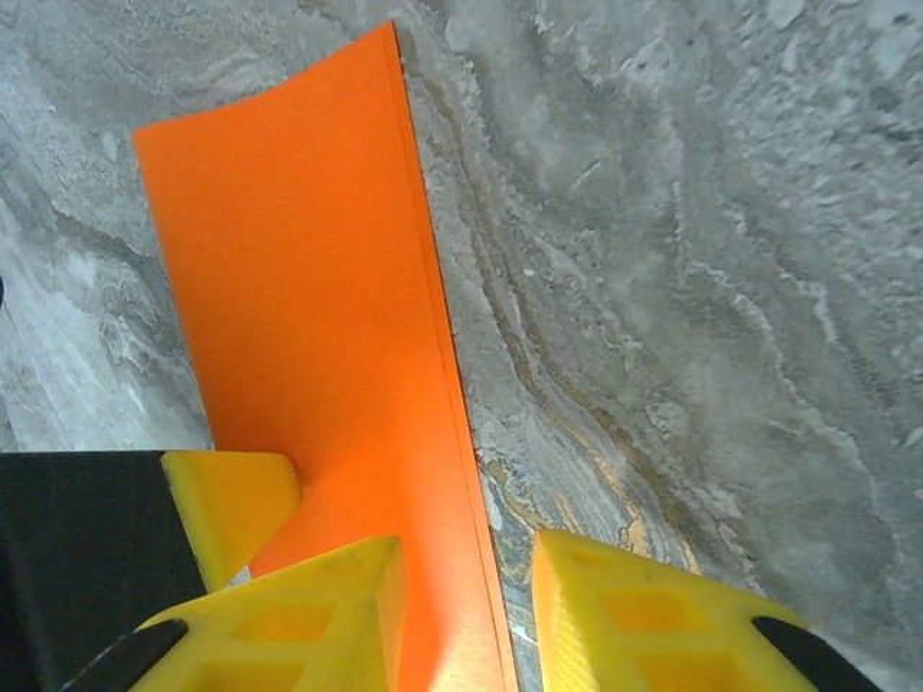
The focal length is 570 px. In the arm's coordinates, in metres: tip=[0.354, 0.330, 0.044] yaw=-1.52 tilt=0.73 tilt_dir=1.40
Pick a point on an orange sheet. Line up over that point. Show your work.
Orange sheet: at (286, 193)
Where the gripper would land: (553, 495)
Gap right in the image ≈ -0.076 m
Gap up in the image ≈ 0.058 m
Image right, in the arm's axes = (cos(yaw), sin(yaw)) = (cos(-1.52), sin(-1.52)) = (0.051, -0.999)
Image up, in the arm's axes = (-sin(yaw), cos(yaw)) = (0.999, 0.051)
Move = gap right · image right + gap up · image up = -0.076 · (0.051, -0.999) + 0.058 · (0.999, 0.051) = (0.054, 0.079) m
New position = tip + move = (0.354, 0.330) + (0.054, 0.079) = (0.408, 0.409) m
Distance to move = √(0.054² + 0.079²) = 0.096 m
Lined up to begin with (within 0.02 m)? 0.096 ≥ 0.02, so no
